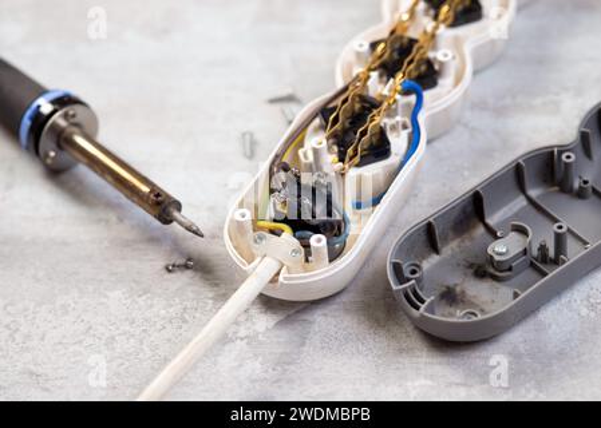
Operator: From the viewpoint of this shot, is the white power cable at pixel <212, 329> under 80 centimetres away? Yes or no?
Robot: Yes.
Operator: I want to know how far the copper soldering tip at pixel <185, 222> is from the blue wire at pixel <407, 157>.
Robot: 10.3 centimetres.
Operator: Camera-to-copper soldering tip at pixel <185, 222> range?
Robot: 62.1 centimetres.
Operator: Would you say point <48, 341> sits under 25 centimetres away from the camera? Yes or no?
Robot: No.
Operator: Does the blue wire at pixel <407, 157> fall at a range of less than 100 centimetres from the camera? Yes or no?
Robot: Yes.
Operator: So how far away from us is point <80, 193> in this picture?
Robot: 67.7 centimetres.
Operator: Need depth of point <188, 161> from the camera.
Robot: 68.6 centimetres.
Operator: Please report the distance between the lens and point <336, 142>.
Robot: 64.6 centimetres.
